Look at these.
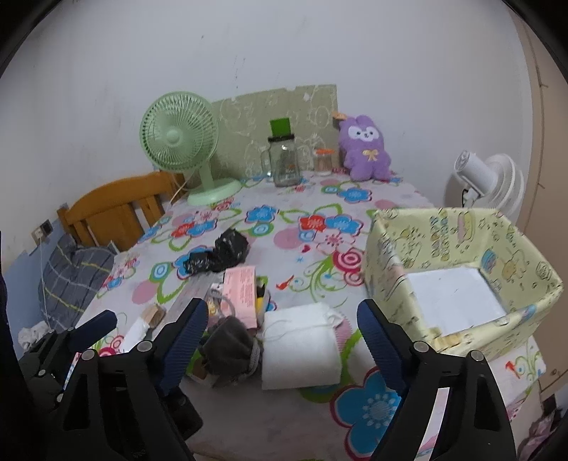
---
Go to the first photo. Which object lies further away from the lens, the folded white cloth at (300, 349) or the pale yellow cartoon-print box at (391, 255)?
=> the folded white cloth
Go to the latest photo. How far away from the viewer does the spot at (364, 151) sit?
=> 51.8 cm
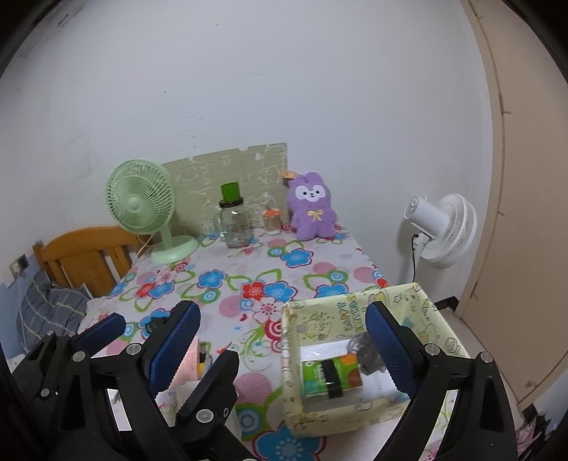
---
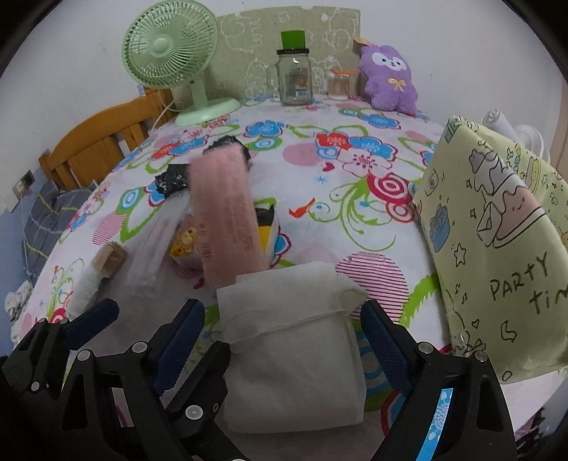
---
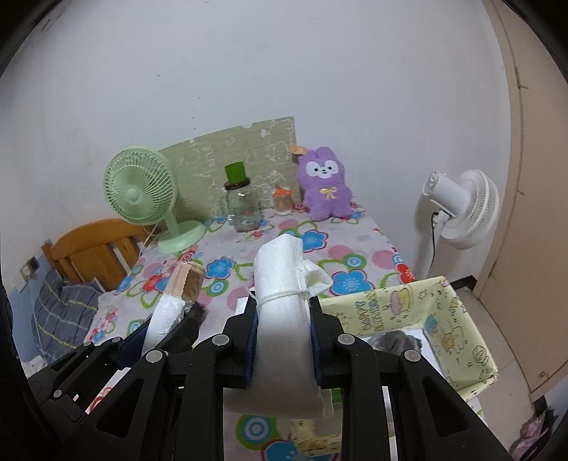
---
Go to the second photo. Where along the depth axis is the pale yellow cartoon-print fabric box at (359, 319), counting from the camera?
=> 27.7 cm
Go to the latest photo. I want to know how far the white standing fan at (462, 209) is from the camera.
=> 51.8 cm
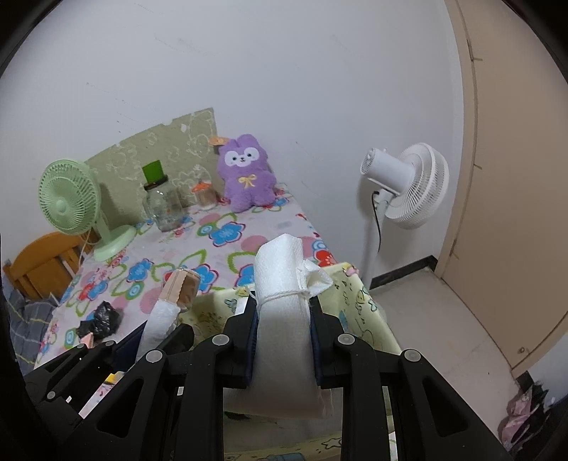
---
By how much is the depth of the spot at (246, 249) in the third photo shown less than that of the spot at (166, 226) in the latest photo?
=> 39.6 cm
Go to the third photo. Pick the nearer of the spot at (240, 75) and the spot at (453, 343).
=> the spot at (453, 343)
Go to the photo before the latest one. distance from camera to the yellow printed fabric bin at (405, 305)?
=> 22.8 cm
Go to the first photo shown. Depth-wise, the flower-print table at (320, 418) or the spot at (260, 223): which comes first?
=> the flower-print table at (320, 418)
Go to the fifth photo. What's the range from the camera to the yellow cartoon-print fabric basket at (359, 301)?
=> 17.2 cm
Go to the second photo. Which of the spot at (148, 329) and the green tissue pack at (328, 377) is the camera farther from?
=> the spot at (148, 329)
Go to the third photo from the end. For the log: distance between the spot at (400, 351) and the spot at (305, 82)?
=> 49.3 cm
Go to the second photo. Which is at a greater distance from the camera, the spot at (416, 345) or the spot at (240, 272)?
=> the spot at (240, 272)
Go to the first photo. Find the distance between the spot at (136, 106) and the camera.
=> 54.7 cm
